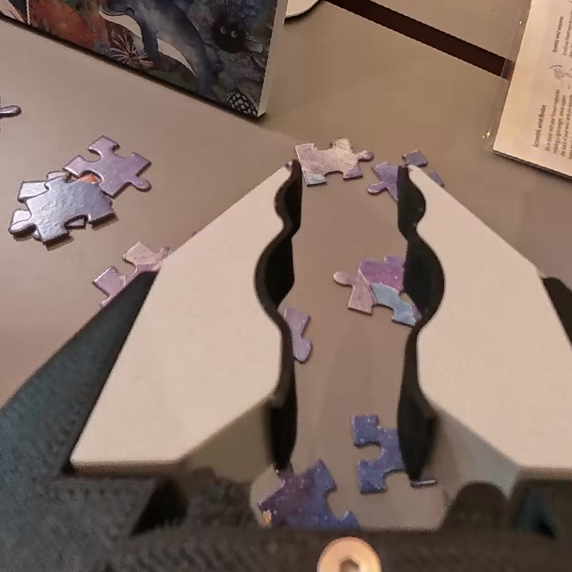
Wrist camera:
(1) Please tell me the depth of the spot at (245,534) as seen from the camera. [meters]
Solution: 0.058 m.
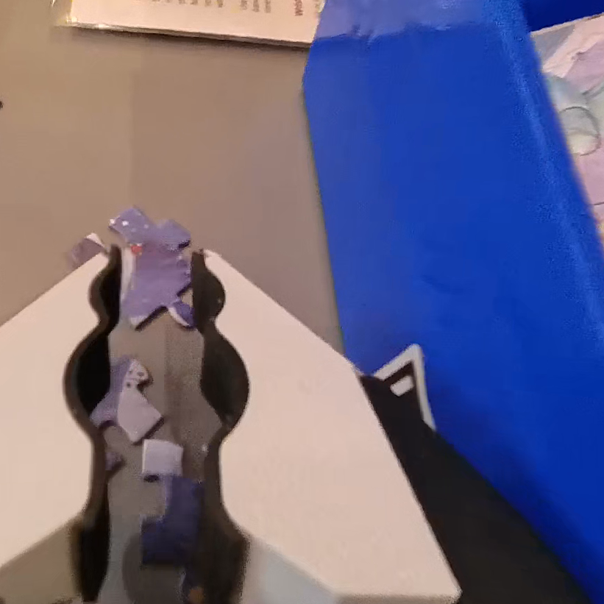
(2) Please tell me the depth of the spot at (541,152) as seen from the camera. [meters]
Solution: 0.087 m.
